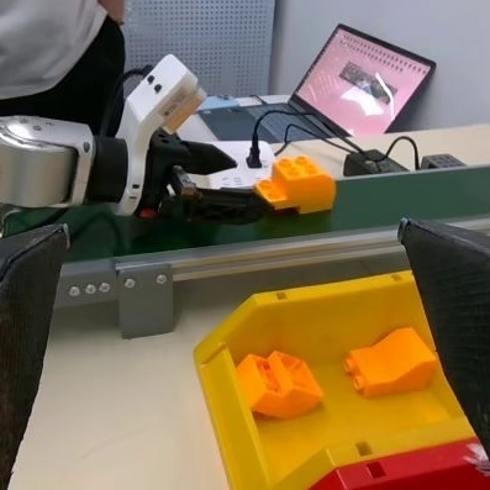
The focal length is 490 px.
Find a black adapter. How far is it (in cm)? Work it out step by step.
Position in the image: (372, 163)
Edges: (345, 164), (394, 160)
Size in pixels = √((394 - 345)² + (164 - 160)²) = 49 px
Physical size ≈ 6.1 cm
Distance from the camera = focal length · physical size / size in pixels = 490 · 6.1 / 49 = 61.0 cm
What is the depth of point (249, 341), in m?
0.330
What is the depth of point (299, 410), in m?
0.321
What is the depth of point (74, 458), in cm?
30.5
